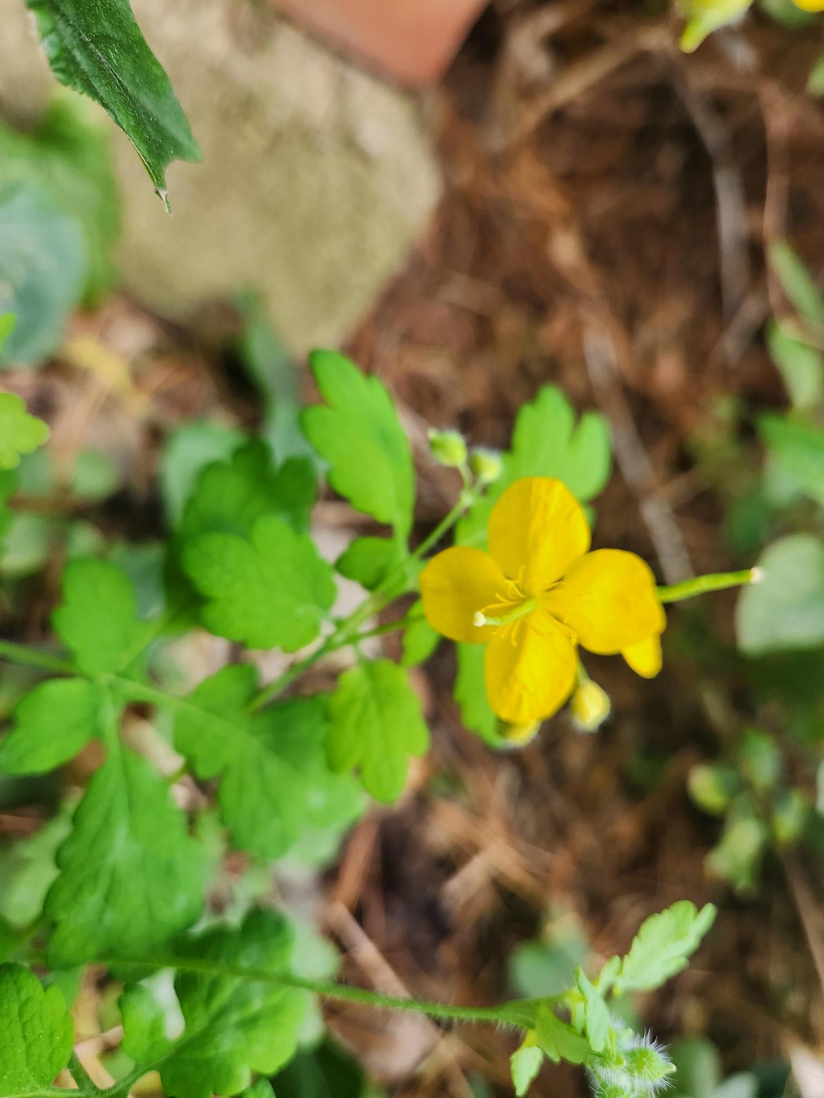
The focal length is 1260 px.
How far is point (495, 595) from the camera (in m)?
0.125
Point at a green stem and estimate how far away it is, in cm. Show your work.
Pixel: (347, 993)
Edges: (110, 959), (528, 1019)
Span in the image = sqrt((528 - 110)^2 + (1019 - 959)^2) = 422 px
Physical span: about 4.1 cm
Distance = focal length * physical span / span in the image = 1260 * 4.1 / 422 = 12.2 cm
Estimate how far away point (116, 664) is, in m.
0.137
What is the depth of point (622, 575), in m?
0.119
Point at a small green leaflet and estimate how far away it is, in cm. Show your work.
Pixel: (124, 867)
Edges: (102, 956), (146, 762)
Span in the image = sqrt((146 - 102)^2 + (956 - 762)^2) = 199 px
Physical span: about 2.1 cm
Distance = focal length * physical span / span in the image = 1260 * 2.1 / 199 = 13.3 cm
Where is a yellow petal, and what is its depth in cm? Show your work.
Pixel: (608, 601)
Edges: (550, 592), (662, 612)
Span in the image = sqrt((662 - 550)^2 + (612 - 592)^2) = 114 px
Physical span: about 1.1 cm
Distance = focal length * physical span / span in the image = 1260 * 1.1 / 114 = 12.2 cm
